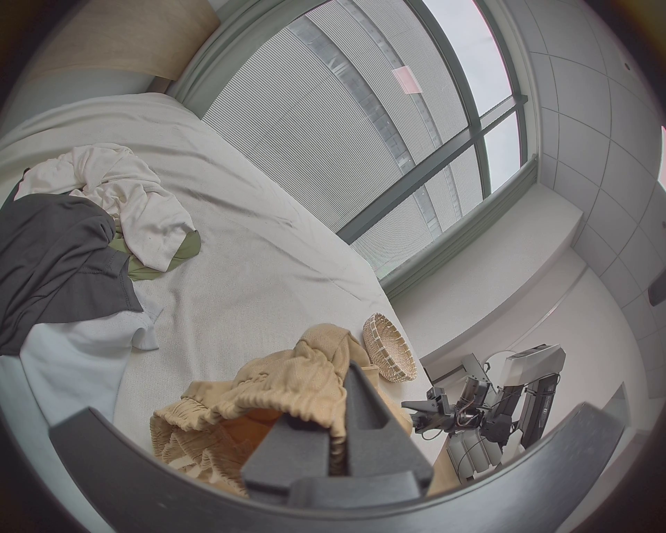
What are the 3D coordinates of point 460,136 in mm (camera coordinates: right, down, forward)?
(1118, -1137, 1140)

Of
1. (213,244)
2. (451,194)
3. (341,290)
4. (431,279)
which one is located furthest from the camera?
(431,279)

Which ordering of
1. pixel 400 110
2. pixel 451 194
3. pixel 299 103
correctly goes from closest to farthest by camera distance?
pixel 299 103, pixel 400 110, pixel 451 194

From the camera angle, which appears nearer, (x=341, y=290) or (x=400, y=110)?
(x=341, y=290)

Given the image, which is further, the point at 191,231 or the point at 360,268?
the point at 360,268

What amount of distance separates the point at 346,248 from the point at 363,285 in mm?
391

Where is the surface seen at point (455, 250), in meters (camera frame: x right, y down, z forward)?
(1.394, -0.185, 1.787)

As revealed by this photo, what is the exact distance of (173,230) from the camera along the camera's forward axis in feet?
0.788

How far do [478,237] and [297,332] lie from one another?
232.3 centimetres

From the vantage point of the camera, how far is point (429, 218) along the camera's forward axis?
1.588 meters

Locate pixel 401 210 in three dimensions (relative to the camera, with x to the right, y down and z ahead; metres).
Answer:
(0.590, -0.480, 1.449)

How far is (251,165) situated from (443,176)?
1510 mm

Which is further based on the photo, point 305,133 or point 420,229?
point 420,229

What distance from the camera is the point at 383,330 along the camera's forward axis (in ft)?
2.340

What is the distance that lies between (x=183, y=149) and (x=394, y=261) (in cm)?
186.9

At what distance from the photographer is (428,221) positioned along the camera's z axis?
5.262 ft

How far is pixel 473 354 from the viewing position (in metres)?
1.624

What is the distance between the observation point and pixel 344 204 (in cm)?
140.2

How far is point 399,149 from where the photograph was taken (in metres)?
1.189

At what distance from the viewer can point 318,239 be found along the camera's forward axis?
0.930m

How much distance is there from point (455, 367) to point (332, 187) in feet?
8.338

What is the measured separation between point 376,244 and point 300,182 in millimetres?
875

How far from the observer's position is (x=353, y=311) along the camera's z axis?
68.9cm
